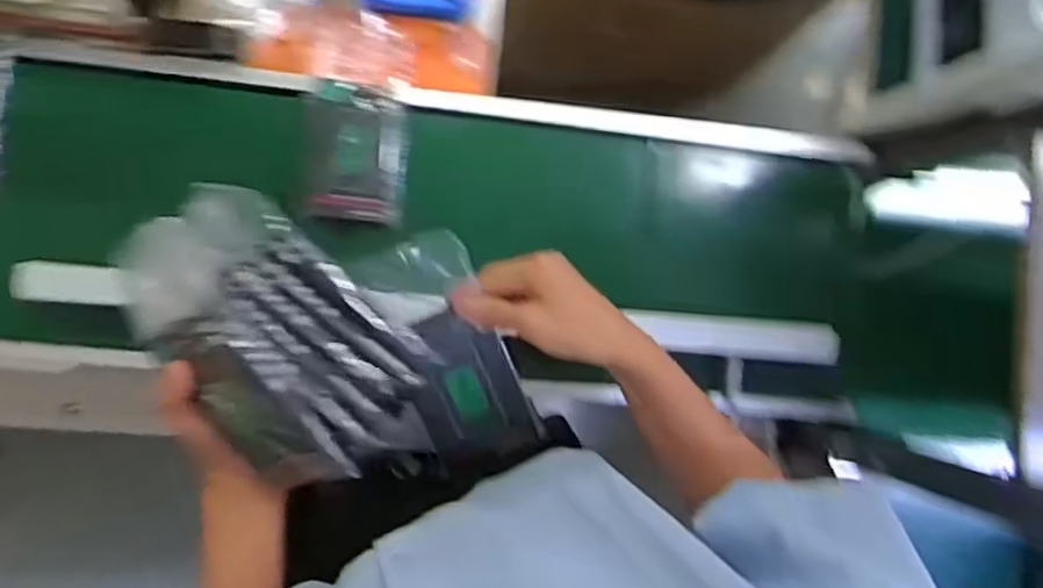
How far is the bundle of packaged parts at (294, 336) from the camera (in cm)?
46.9
